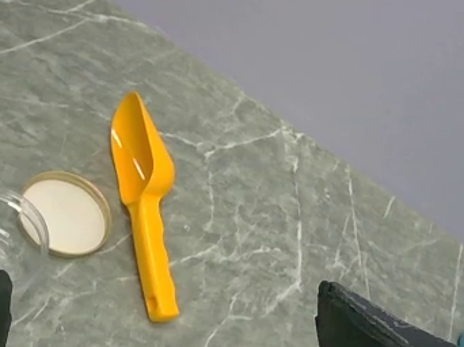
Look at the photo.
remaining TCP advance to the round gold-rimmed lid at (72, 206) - 9.5 in
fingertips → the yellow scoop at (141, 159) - 14.8 in
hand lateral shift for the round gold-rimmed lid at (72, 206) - left 3.9 in
